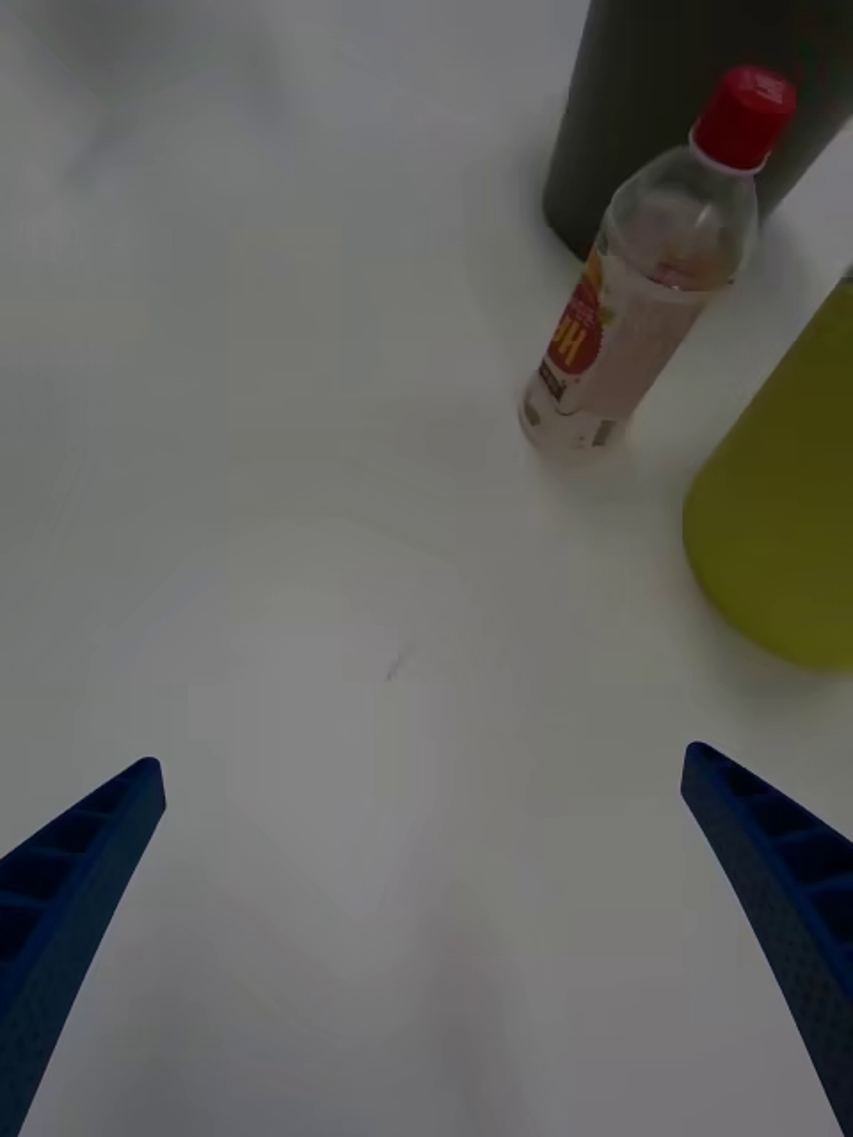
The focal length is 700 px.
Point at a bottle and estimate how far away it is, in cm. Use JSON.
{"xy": [661, 246], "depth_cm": 29.8}
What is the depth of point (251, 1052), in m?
0.27
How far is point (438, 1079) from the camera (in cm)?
28.1
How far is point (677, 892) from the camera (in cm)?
33.3
